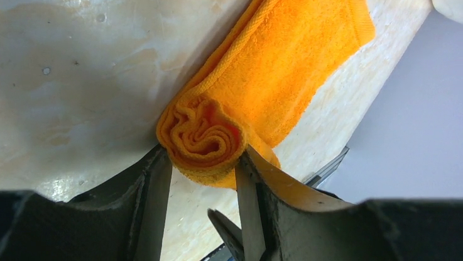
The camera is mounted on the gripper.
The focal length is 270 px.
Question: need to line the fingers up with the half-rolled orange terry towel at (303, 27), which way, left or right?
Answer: right

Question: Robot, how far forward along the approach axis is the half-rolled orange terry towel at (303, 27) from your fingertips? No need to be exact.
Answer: ~0.06 meters

